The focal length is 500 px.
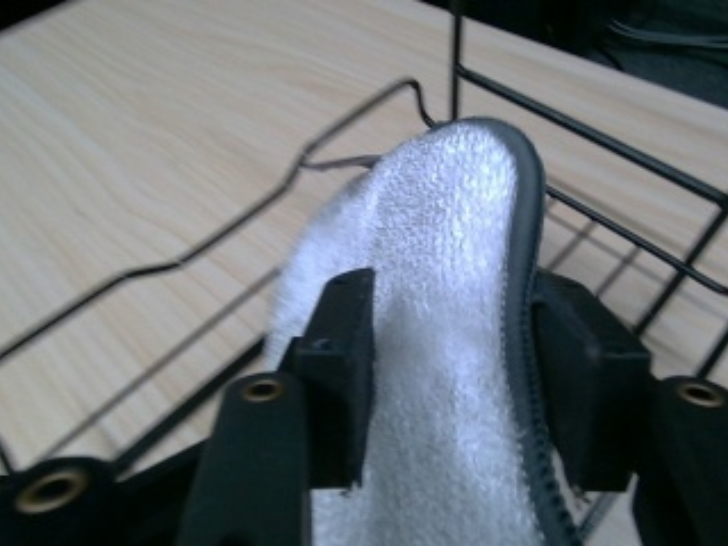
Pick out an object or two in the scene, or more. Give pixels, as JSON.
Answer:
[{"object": "slipper", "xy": [437, 296]}]

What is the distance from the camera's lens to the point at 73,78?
0.341 m

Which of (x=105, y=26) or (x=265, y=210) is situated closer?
(x=265, y=210)

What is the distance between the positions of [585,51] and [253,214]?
132.6cm

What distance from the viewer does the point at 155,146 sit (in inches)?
11.31

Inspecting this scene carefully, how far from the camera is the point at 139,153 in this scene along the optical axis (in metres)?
0.286

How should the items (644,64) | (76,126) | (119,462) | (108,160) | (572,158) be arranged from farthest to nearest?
(644,64), (76,126), (108,160), (572,158), (119,462)

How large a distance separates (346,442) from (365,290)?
0.029 meters

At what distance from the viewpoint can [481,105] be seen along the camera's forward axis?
27.3 centimetres

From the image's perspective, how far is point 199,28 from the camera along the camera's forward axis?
36.1cm

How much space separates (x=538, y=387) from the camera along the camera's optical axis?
3.26 inches

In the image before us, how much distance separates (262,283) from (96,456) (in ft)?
0.293

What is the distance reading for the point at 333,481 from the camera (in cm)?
7.8

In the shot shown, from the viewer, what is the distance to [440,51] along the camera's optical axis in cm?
30.9

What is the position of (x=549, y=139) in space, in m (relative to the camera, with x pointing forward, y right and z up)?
(0.250, 0.097, 0.069)

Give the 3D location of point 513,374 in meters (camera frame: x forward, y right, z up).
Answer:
(0.083, 0.026, -0.017)

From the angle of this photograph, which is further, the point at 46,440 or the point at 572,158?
the point at 572,158

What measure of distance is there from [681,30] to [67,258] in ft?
5.699
